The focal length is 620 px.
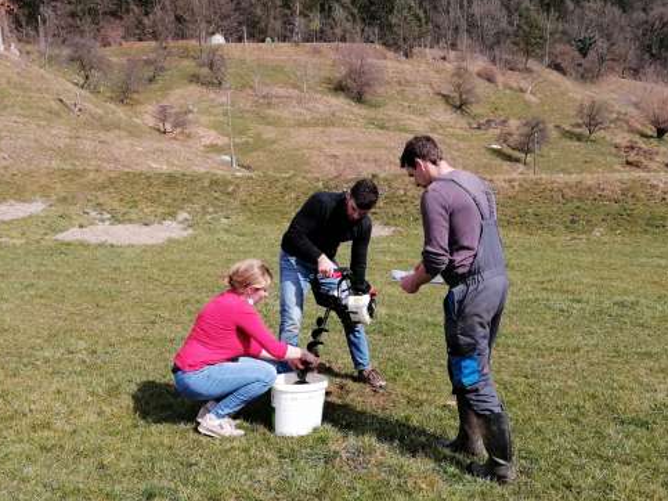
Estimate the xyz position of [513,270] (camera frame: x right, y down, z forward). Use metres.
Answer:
(5.31, 0.59, 18.00)

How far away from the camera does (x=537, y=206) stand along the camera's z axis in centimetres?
2726

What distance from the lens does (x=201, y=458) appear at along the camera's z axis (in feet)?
18.7

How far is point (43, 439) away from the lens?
20.4 ft

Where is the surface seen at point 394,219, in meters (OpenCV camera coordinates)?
(2.73, -1.39, 27.43)

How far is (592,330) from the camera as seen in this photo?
11235 millimetres

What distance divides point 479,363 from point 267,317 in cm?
779

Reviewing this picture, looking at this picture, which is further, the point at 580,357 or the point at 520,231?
the point at 520,231

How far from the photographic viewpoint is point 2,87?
4929 centimetres

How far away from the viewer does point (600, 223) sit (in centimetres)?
2500

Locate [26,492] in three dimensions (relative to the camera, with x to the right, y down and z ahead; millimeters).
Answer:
(-2501, 1970, 5172)

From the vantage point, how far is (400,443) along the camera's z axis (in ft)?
19.9

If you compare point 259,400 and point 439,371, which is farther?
point 439,371

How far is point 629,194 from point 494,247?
966 inches

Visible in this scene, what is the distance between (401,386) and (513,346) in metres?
3.11

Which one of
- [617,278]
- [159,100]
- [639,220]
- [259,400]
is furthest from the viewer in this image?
[159,100]

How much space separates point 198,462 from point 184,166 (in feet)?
130

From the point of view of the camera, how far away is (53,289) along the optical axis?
15.0 metres

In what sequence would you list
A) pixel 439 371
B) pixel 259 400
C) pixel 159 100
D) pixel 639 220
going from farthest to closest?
pixel 159 100 → pixel 639 220 → pixel 439 371 → pixel 259 400

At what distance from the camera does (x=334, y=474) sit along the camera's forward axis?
17.7 feet

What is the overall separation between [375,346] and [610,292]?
7.40 m

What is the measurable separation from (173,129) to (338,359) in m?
55.3

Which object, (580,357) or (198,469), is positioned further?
(580,357)
